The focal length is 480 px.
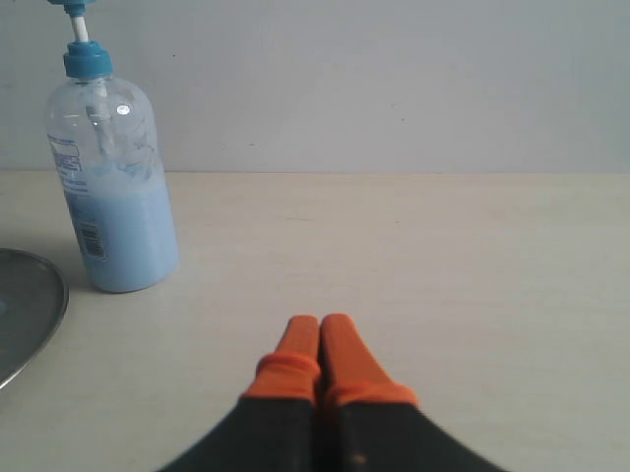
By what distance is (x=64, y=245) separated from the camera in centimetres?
52.8

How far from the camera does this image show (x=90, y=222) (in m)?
0.416

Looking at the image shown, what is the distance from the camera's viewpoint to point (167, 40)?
61.4 centimetres

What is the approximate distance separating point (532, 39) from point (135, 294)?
0.536m

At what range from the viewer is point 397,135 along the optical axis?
2.171ft

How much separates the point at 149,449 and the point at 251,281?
0.183 metres

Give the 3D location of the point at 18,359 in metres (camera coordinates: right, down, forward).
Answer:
(-0.224, 0.108, 0.371)

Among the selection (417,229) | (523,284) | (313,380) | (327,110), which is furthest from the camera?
(327,110)

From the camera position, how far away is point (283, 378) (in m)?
0.086

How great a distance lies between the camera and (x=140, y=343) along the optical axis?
39.5cm

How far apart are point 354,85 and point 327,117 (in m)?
0.056

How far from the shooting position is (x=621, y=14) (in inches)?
22.60

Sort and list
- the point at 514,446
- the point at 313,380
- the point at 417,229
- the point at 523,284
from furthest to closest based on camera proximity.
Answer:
the point at 417,229
the point at 523,284
the point at 514,446
the point at 313,380

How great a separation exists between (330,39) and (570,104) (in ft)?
1.055

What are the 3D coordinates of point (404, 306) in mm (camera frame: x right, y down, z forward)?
(81, 80, 433)

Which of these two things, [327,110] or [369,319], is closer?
[369,319]

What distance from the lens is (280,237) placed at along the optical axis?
1.770 ft

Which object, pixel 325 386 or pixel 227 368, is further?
pixel 227 368

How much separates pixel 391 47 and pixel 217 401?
0.459m

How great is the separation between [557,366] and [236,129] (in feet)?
1.564

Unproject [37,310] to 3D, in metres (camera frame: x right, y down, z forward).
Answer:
(-0.237, 0.081, 0.421)

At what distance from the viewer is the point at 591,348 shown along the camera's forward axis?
0.388m

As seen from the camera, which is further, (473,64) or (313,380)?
(473,64)
